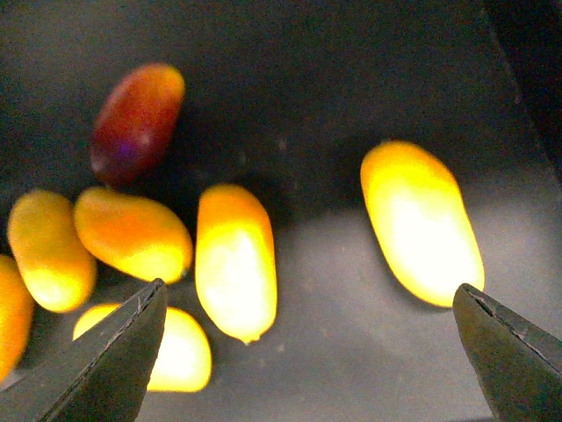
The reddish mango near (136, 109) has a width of 0.07 metres.
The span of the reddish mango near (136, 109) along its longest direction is 0.12 metres.
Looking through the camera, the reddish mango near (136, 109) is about 0.30 metres away.
